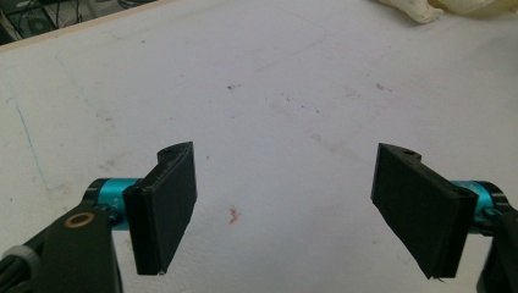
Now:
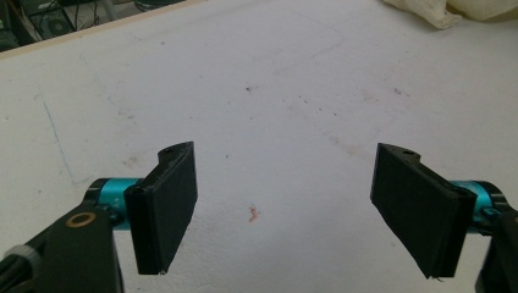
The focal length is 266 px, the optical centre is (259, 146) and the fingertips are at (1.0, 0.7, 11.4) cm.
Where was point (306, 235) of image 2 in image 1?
[288, 235]
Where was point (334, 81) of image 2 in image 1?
[316, 77]
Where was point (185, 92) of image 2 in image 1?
[165, 92]
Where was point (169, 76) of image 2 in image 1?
[149, 75]
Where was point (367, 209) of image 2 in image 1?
[349, 208]
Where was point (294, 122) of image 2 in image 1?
[276, 121]
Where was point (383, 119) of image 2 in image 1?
[365, 115]
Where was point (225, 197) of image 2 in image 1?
[205, 199]
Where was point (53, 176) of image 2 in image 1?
[25, 183]
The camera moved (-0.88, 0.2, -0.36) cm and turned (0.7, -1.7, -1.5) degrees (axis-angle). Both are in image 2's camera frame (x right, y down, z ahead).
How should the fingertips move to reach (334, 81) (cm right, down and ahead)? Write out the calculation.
Same point in image 1: (316, 77)
Lens distortion: small
Without the rotation = (316, 77) rotated by (-0.7, 1.7, 1.5) degrees = (326, 82)
Parallax in x = 326 − 334 = -8 px, too small to triangulate
Depth ≈ 27.5 cm
Right of the camera = (x − centre x) × depth / focal length = (334 − 259) × 27.5 / 266 = 7.8 cm
Down from the camera = (y − centre y) × depth / focal length = (81 − 146) × 27.5 / 266 = -6.7 cm
Offset = (right, down, depth) − fingertips = (7.8, -6.7, 27.5) − (1.0, 0.7, 11.4) = (6.8, -7.4, 16.1) cm
Between the fingers? no
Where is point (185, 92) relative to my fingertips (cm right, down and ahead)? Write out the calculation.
Same point in image 1: (165, 92)
Lens distortion: small
Without the rotation = (165, 92) rotated by (-0.7, 1.7, 1.5) degrees = (175, 94)
Parallax in x = 175 − 185 = -10 px
Pixels from centre = 175 − 259 = -84 px
Depth = (focal length × move right − pixels from centre × move ahead) / parallax = (266 × (-0.88) − (-84) × (-0.36)) / (-10) = (-234.08 − 30.24) / (-10) = -264.32 / (-10) = 26.4 cm
Right of the camera = (x − centre x) × depth / focal length = (185 − 259) × 26.4 / 266 = -7.3 cm
Down from the camera = (y − centre y) × depth / focal length = (92 − 146) × 26.4 / 266 = -5.4 cm
Offset = (right, down, depth) − fingertips = (-7.3, -5.4, 26.4) − (1.0, 0.7, 11.4) = (-8.3, -6.1, 15.0) cm
Between the fingers? no
